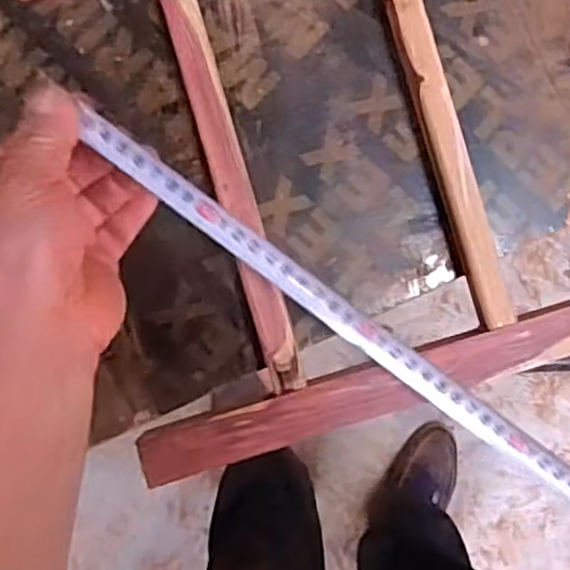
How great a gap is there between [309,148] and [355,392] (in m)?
0.159

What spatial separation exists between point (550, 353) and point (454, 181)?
0.410 ft

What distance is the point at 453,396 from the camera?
1.238ft

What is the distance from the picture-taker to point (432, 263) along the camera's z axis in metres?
0.472

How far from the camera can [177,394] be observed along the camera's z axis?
47.9cm

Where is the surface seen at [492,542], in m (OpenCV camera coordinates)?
(0.343, 0.418, 1.194)

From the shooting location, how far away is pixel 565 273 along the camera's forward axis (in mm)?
1172

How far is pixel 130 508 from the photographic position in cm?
121.6

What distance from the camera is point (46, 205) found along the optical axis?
32.8cm

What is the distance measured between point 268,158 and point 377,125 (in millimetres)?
74

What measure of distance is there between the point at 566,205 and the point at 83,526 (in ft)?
3.175

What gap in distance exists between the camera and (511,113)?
1.522 ft

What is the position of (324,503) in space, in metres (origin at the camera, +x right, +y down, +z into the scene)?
(0.070, 0.347, 1.200)

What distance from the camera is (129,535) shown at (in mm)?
1215

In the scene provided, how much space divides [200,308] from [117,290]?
11.5 centimetres

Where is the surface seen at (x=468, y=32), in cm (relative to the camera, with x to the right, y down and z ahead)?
(12.4, -17.0, 46.7)

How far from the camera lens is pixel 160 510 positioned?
122.4 centimetres

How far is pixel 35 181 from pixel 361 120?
22.2 centimetres
